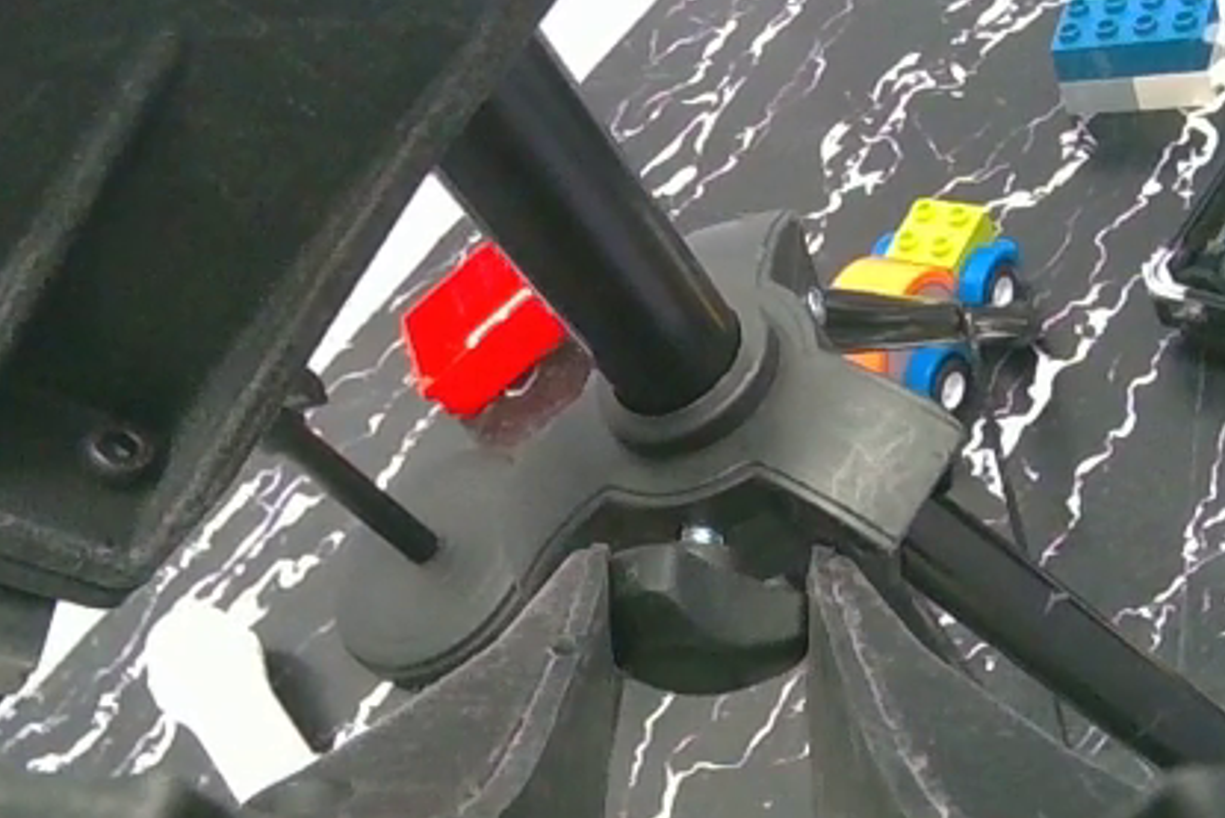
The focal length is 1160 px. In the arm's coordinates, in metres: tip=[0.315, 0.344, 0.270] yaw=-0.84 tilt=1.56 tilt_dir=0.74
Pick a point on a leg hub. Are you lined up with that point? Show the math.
Leg hub: pixel (724, 435)
Going straight down, the gripper lands at: (713, 584)
Offset right in the picture ≈ 0.007 m
Offset up in the picture ≈ 0.014 m
Picture right, in the arm's axes = (cos(yaw), sin(yaw)) = (cos(-0.84), sin(-0.84)) = (0.667, -0.745)
Picture up, in the arm's axes = (-sin(yaw), cos(yaw)) = (0.745, 0.667)
Move = offset right × picture right + offset up × picture up = 0.007 × (0.667, -0.745) + 0.014 × (0.745, 0.667) = (0.015, 0.004) m
Target = tip + move = (0.315, 0.344) + (0.015, 0.004) = (0.330, 0.348) m
Length of the move = √(0.015² + 0.004²) = 0.016 m
Lined up (within 0.02 m)? 0.016 < 0.02, so yes
